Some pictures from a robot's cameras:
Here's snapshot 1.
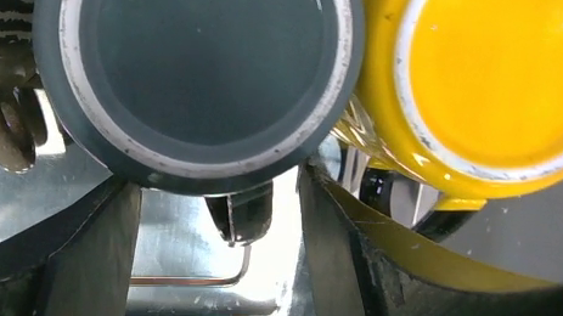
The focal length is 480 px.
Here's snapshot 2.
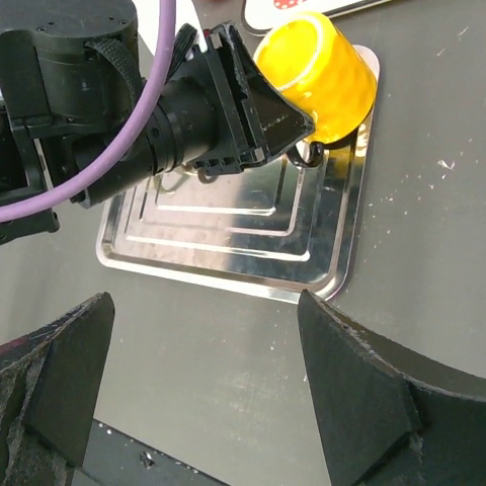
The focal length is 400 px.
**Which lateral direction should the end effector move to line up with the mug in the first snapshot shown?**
right

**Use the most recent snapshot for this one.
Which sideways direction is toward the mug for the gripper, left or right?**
right

